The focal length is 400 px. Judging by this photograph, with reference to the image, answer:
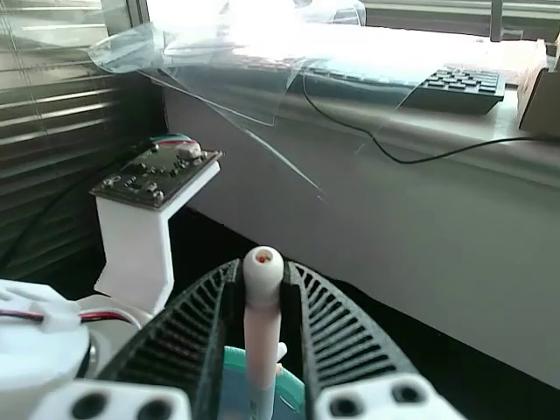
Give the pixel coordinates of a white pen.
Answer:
(261, 324)

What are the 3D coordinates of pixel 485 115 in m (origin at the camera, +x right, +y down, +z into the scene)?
(0.178, -0.075, 0.339)

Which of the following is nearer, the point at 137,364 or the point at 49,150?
the point at 137,364

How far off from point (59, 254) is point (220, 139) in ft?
0.937

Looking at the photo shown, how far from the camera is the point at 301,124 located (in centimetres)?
40.6

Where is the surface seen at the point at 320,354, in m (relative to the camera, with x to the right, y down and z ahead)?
(0.010, 0.035, 0.092)

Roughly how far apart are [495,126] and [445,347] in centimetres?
26.3

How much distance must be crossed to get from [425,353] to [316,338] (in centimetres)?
41.4

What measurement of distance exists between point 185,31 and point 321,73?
0.214 metres

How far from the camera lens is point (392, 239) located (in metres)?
0.417

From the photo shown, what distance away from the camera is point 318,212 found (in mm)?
461

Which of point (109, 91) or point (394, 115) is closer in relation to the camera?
point (394, 115)

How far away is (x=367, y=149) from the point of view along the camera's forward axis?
1.230ft

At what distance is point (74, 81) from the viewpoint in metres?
0.514

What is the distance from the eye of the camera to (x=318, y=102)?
367 millimetres

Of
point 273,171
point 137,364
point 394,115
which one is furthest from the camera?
point 273,171

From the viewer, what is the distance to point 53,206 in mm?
542

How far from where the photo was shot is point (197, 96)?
1.486ft
